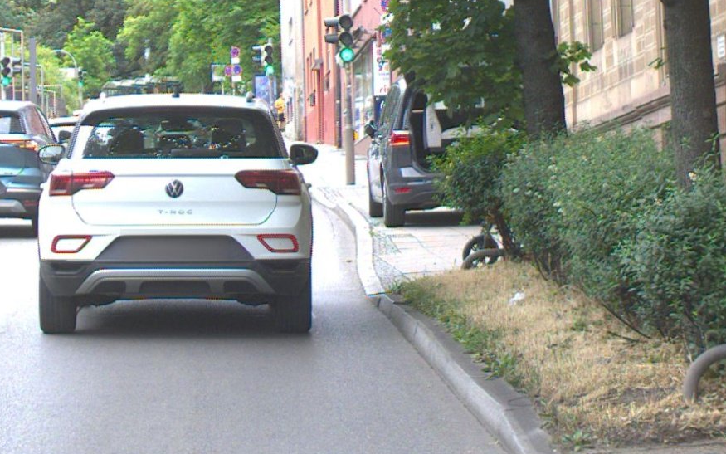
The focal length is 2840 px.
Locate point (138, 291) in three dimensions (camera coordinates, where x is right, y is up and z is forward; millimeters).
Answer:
(-1349, -389, 17057)

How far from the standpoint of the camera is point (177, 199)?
56.4ft

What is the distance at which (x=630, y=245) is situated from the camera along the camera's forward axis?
45.6ft

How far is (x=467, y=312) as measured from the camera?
1810cm

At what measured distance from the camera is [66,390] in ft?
48.6

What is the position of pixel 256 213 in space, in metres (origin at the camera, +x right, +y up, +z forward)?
(-0.64, 0.08, 17.24)

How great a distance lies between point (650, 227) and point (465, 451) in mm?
1629

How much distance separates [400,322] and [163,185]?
8.82ft

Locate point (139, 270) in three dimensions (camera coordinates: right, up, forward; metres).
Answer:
(-1.35, -0.26, 17.18)

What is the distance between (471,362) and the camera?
15.4 metres

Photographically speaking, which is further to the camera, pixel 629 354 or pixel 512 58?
pixel 512 58

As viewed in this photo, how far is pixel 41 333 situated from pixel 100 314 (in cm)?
60

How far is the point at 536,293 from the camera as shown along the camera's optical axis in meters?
18.1

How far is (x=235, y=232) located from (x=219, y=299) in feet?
1.38

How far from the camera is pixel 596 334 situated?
15486mm

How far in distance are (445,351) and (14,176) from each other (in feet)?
47.4

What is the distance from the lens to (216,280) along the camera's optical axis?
17.2 m

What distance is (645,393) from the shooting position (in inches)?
496

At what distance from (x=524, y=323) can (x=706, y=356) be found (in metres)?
3.17
